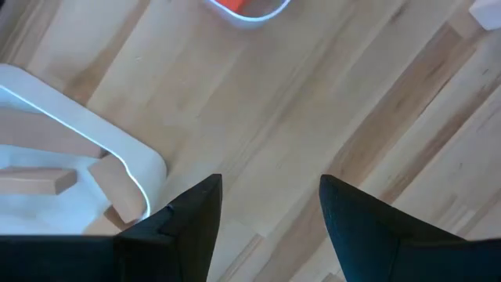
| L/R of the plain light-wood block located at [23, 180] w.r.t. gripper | Left |
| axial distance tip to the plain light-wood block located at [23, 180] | 9.5 cm |
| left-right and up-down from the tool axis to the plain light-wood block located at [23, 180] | Left by 20.7 cm and down by 4.8 cm |
